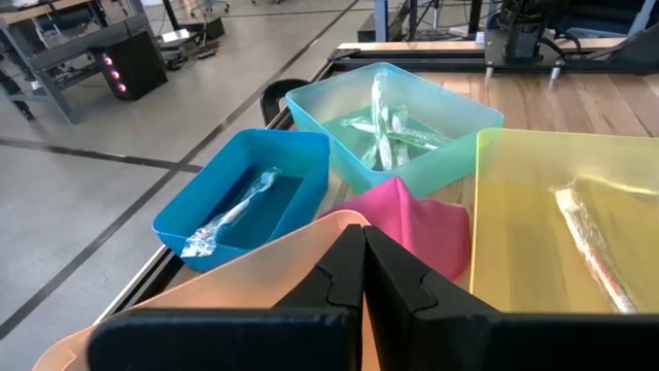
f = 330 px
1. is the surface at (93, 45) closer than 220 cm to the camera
no
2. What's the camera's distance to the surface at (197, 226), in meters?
Somewhere near 0.366 m.
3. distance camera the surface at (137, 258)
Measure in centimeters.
It's 153.7 cm away.
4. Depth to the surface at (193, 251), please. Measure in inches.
Roughly 10.8 in from the viewpoint.
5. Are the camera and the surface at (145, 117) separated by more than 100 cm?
yes
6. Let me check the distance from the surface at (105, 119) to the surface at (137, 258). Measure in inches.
I'd say 77.3 in.
